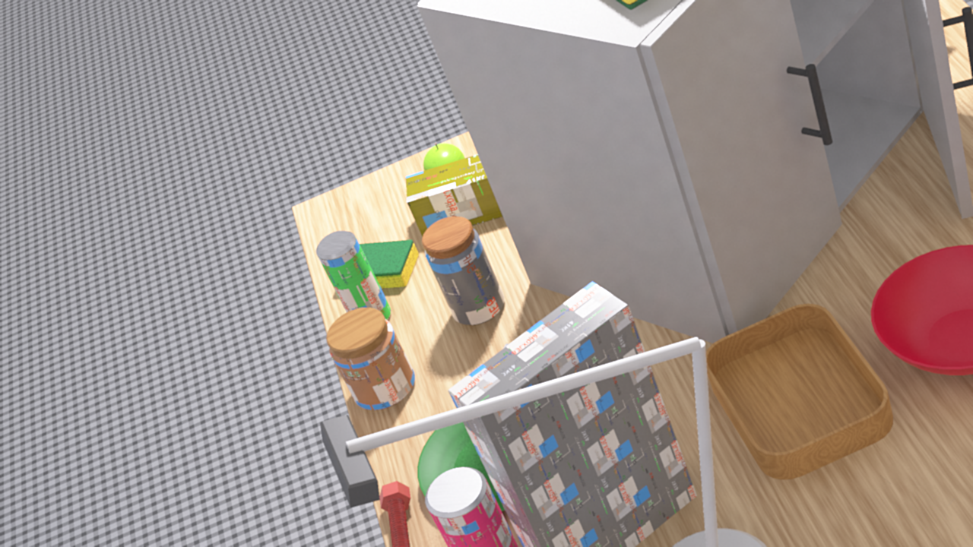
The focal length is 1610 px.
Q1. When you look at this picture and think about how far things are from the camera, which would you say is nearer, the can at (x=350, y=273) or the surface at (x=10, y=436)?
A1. The can at (x=350, y=273)

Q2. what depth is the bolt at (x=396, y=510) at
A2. 177 cm

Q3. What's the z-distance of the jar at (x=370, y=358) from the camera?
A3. 188 cm

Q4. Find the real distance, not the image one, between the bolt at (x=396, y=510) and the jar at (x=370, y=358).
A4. 20 cm

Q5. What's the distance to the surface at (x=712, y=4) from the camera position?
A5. 162 cm

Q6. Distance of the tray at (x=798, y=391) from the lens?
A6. 174 cm

